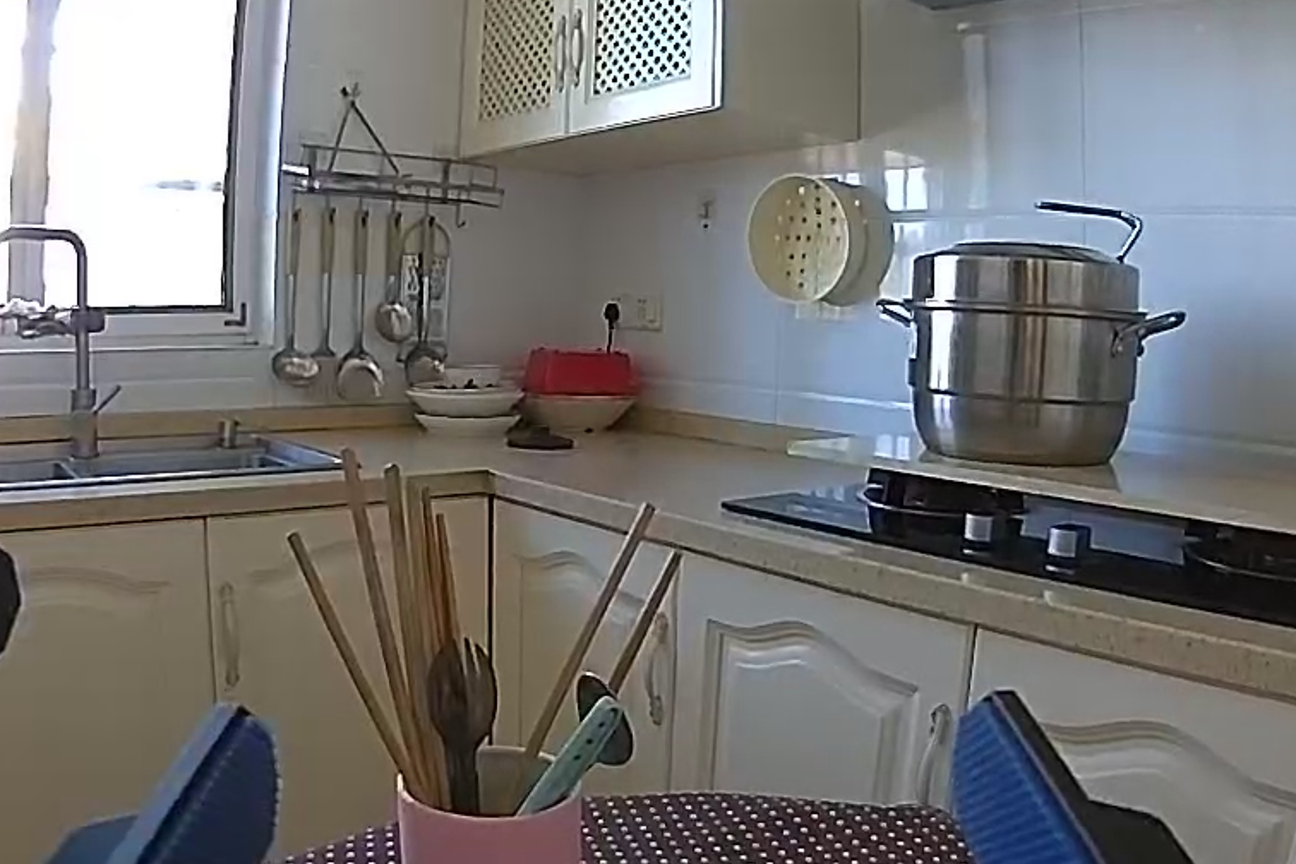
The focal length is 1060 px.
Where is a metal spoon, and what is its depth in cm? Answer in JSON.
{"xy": [355, 374], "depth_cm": 196.3}
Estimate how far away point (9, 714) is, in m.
1.113
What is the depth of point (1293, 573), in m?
0.883
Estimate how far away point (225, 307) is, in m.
1.914
